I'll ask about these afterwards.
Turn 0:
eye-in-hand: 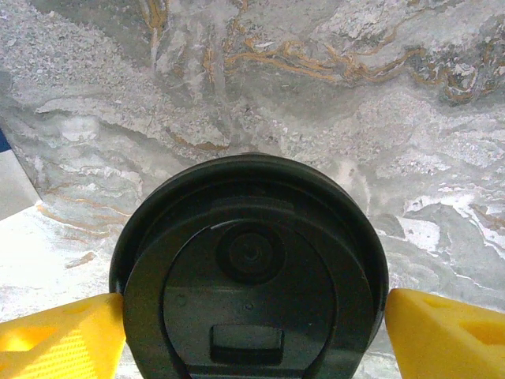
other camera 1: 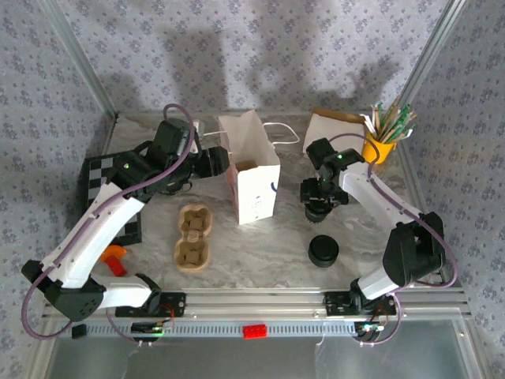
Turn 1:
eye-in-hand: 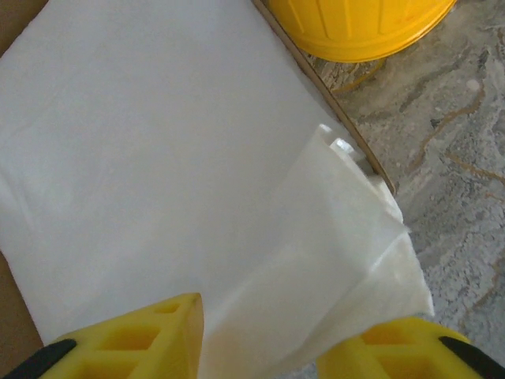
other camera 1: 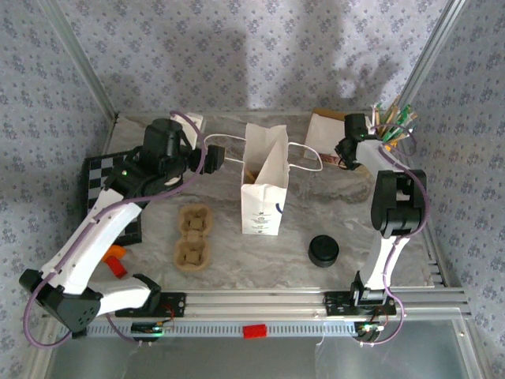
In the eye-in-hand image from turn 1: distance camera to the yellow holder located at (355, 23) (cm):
10.9
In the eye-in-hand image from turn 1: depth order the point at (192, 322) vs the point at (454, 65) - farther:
point at (454, 65)
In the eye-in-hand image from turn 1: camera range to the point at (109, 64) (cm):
16.5
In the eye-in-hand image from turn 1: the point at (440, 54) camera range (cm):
13.7
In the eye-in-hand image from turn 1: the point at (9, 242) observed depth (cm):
18.7
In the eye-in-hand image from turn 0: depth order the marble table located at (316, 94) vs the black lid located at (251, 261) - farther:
marble table
